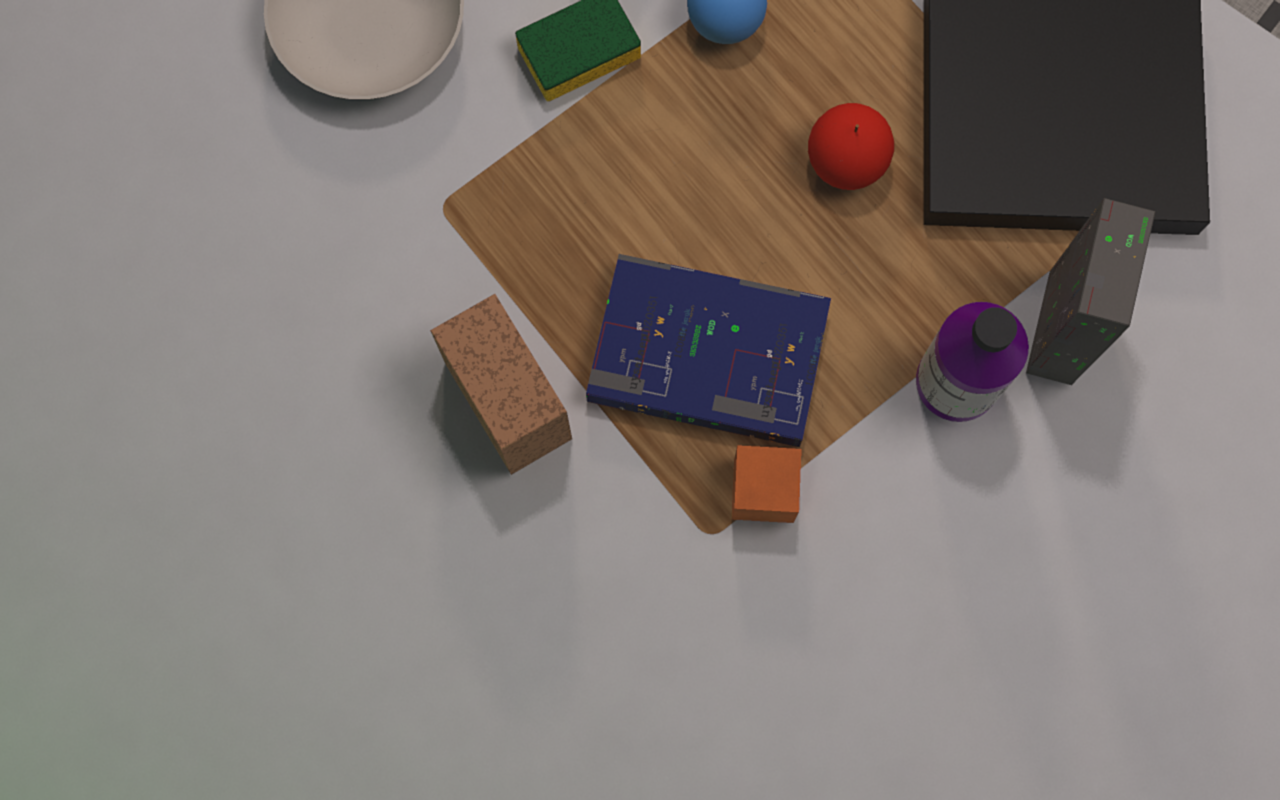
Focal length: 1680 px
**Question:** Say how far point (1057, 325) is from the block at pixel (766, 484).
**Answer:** The distance is about 0.25 m.

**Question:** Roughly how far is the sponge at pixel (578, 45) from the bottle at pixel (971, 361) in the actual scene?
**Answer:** That's roughly 0.43 m.

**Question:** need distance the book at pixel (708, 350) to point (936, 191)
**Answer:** Best guess: 0.23 m.

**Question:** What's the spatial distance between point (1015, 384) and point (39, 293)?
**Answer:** My estimate is 0.80 m.

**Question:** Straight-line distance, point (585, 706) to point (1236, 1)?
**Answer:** My estimate is 1.49 m.

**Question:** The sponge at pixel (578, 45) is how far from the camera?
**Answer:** That's 1.39 m.

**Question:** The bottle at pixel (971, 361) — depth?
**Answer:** That's 1.23 m.

